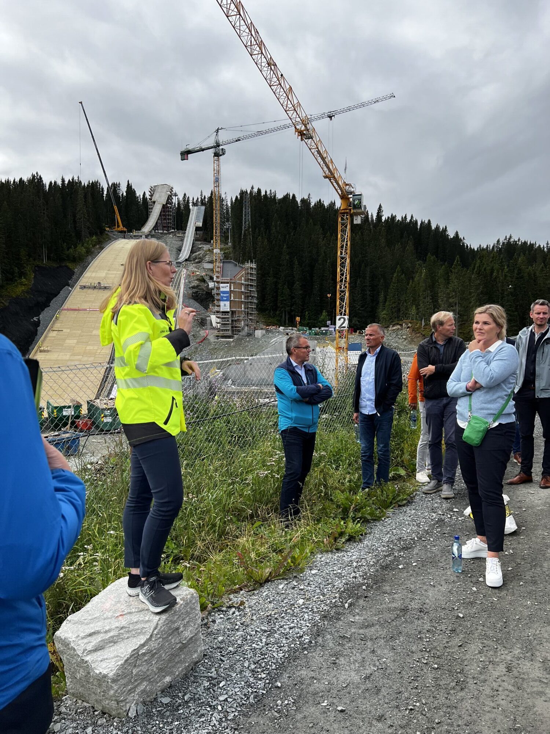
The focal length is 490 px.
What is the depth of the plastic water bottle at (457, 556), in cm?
372.3
